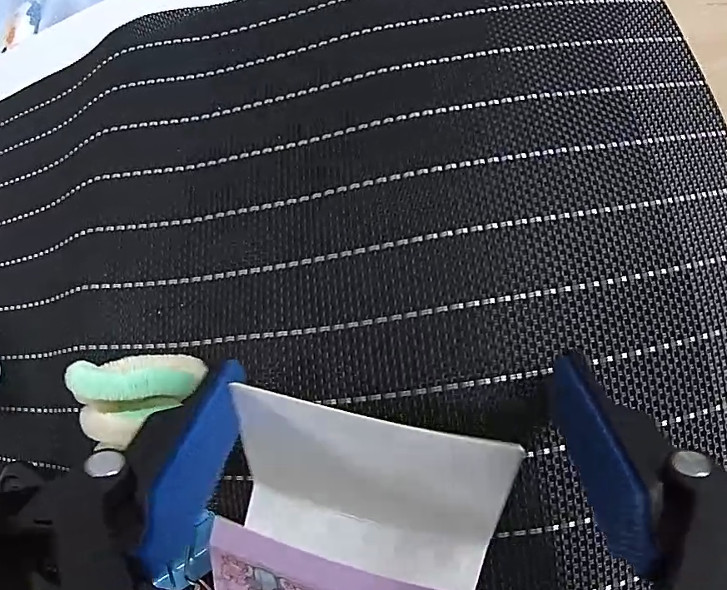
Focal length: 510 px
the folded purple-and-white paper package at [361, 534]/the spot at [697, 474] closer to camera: spot at [697, 474]
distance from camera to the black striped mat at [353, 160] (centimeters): 15.0
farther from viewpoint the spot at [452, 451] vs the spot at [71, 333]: spot at [71, 333]
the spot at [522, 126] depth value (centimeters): 14.0
